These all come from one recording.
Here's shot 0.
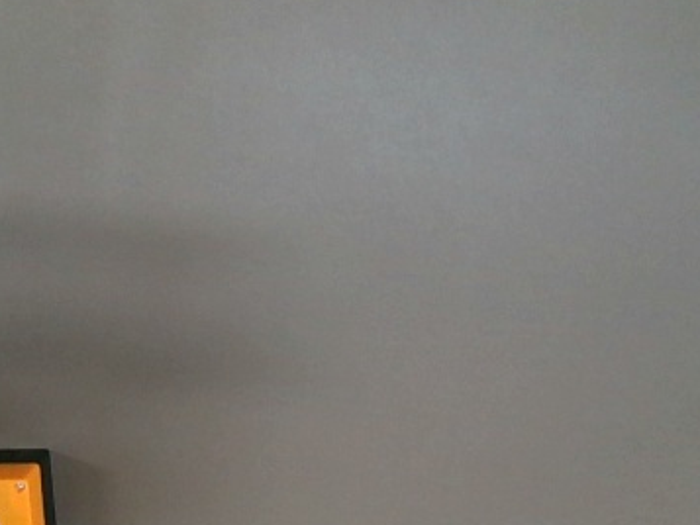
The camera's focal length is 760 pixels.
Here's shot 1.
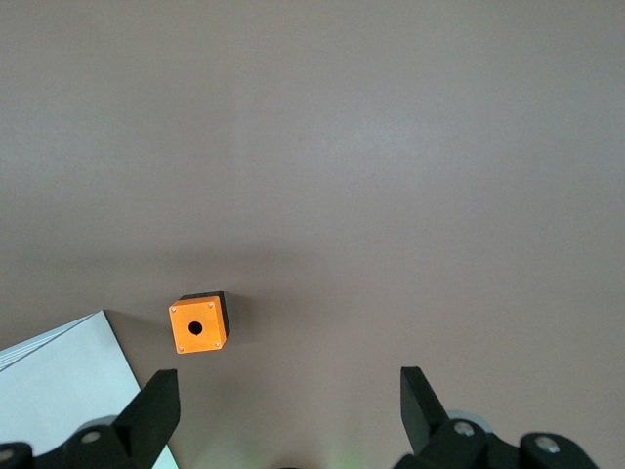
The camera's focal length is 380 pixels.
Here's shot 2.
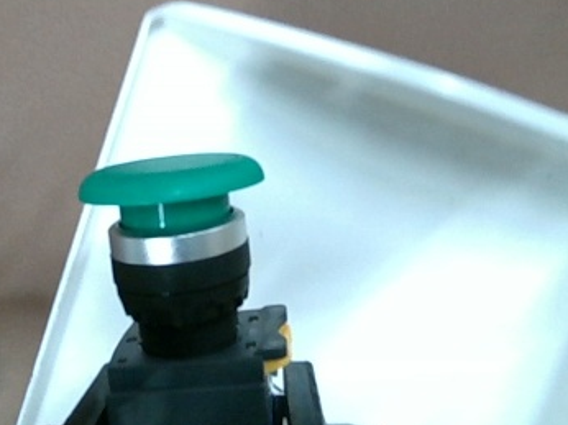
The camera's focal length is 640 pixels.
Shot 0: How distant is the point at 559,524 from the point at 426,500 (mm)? roughly 122 mm
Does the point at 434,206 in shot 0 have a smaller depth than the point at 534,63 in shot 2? nope
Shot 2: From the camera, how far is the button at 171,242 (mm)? roughly 125 mm
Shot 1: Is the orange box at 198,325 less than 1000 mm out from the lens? yep
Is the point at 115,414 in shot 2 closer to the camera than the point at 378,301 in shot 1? yep
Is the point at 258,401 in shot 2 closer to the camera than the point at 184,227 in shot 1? yep
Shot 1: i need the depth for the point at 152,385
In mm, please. roughly 133 mm
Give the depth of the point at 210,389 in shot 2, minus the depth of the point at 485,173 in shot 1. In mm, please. -485 mm
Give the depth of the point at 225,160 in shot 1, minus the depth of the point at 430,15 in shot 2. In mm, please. 332 mm
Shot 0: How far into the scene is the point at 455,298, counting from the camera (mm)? roughly 622 mm
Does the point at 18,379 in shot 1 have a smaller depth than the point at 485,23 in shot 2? nope
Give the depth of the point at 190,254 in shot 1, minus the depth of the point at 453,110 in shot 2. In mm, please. 400 mm
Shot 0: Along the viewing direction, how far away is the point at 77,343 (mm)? roughly 592 mm
